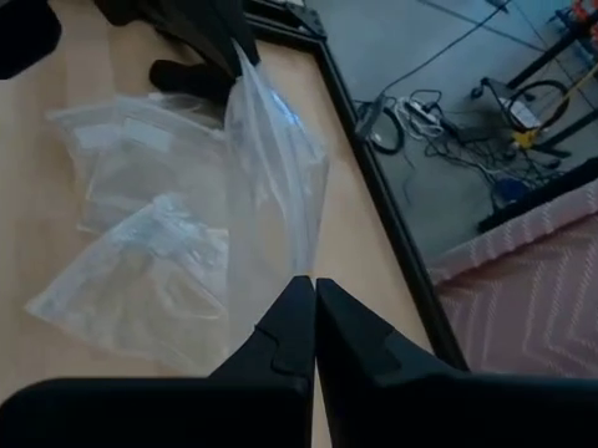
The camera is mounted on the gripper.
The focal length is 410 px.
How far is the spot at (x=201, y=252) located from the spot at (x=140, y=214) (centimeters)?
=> 6.2 centimeters
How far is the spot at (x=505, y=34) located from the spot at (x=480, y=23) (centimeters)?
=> 32.3 centimeters
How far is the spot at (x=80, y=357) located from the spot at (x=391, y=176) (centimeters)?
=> 169.4 centimeters
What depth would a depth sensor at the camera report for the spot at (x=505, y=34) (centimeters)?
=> 374.4 centimeters
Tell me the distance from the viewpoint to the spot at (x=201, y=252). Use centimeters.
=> 35.9 centimeters
